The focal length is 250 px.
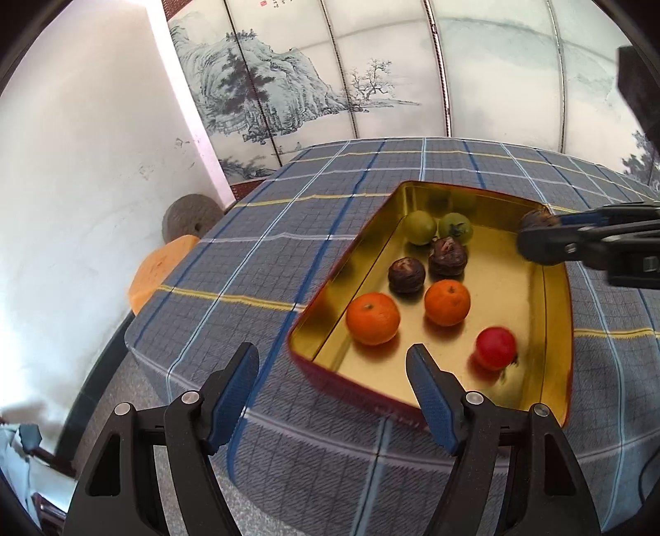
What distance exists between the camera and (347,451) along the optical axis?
0.138 m

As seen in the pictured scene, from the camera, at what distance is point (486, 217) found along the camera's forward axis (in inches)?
9.63

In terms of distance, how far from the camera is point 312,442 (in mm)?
146

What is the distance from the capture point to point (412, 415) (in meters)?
0.114

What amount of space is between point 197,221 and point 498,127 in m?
1.694

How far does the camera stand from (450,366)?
16.2 cm

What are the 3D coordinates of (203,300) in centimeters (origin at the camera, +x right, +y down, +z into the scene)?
(-15.5, 2.6, 28.1)

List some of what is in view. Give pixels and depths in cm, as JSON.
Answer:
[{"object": "orange stool", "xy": [158, 270], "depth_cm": 71.7}, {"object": "red fruit", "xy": [495, 347], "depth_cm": 13.4}]

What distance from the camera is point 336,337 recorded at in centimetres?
20.4

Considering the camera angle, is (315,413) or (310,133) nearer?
(315,413)

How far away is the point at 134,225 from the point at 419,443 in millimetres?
1627

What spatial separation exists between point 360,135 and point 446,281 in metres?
1.151

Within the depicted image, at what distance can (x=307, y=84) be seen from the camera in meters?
0.975

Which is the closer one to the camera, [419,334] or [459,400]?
[459,400]

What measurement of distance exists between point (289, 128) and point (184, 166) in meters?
0.769

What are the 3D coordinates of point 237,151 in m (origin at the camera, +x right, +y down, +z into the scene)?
(-0.602, -0.826, 1.401)

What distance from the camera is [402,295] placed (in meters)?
0.220

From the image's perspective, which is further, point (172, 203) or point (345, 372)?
point (172, 203)
